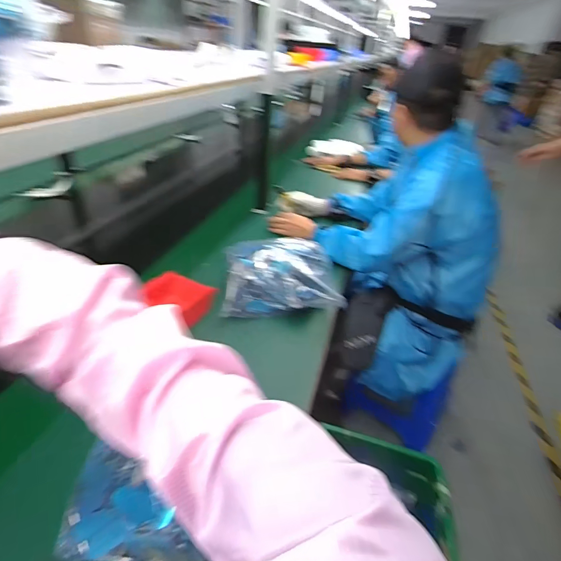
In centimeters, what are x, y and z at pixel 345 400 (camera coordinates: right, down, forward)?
(25.0, 46.4, 137.1)

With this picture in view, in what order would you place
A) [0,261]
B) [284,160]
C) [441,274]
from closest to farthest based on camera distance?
[0,261] → [441,274] → [284,160]

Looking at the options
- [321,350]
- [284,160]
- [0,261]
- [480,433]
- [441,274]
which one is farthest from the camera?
[284,160]

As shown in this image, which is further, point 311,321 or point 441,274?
point 441,274

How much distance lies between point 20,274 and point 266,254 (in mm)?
607

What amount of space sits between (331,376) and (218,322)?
732 millimetres

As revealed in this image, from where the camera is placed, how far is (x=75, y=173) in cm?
145.3

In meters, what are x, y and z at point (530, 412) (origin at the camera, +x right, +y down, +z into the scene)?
(0.966, 0.509, 1.371)

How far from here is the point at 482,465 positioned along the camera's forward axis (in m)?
1.34

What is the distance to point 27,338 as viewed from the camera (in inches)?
9.96

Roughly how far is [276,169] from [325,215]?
64.5 cm

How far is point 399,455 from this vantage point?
0.74 m

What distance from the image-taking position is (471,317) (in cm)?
119.2

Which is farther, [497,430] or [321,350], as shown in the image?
[497,430]

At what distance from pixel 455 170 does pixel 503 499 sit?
46.68 inches

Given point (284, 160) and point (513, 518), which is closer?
point (513, 518)

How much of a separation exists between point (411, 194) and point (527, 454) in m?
1.07

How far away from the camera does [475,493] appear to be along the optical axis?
4.346 feet

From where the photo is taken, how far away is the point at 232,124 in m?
2.43

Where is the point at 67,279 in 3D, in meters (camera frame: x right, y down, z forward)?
(-0.162, -0.001, 0.270)

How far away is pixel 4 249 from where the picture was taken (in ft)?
0.83

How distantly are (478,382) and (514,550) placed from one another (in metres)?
0.56

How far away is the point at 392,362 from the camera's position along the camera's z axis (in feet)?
3.50
